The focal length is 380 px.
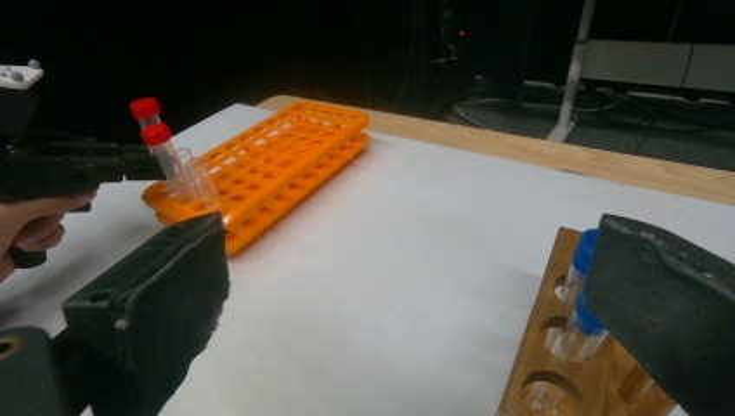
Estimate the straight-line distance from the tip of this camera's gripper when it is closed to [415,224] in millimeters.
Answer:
254

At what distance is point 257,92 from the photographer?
1488 mm

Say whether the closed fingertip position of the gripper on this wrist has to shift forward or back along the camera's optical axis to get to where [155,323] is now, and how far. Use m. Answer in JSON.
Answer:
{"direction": "back", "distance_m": 0.049}

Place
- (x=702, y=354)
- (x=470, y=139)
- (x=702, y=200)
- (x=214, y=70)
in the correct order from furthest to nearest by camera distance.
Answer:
1. (x=214, y=70)
2. (x=470, y=139)
3. (x=702, y=200)
4. (x=702, y=354)

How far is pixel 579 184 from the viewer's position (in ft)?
1.249

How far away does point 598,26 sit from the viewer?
156.7 centimetres

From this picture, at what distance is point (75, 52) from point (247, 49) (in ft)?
1.931

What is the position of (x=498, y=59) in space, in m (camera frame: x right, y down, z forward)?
(0.610, -0.685, 1.743)

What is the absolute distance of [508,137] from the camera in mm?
507

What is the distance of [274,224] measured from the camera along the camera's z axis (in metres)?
0.387

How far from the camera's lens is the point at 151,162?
0.329 meters

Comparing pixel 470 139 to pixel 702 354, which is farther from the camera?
pixel 470 139

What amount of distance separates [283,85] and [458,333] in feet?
5.018

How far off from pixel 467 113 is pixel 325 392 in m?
1.849

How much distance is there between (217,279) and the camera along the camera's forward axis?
0.272 feet

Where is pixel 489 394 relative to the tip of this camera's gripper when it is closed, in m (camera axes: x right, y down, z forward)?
(0.067, 0.109, 0.119)

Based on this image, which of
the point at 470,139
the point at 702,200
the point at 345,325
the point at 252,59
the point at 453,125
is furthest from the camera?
the point at 252,59

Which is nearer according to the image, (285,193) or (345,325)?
(345,325)

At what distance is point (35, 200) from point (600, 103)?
2095 mm

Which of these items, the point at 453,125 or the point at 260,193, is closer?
the point at 260,193

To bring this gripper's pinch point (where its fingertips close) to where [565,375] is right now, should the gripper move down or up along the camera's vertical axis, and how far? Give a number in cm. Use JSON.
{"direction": "down", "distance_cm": 6.1}

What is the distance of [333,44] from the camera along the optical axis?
168.7 cm

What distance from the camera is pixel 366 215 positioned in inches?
15.03

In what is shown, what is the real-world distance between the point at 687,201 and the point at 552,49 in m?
1.819

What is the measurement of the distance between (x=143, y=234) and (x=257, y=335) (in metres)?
0.205

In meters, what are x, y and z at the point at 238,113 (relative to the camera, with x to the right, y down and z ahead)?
(-0.216, -0.158, 0.633)

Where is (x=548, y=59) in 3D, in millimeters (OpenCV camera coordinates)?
(922, -749, 1901)
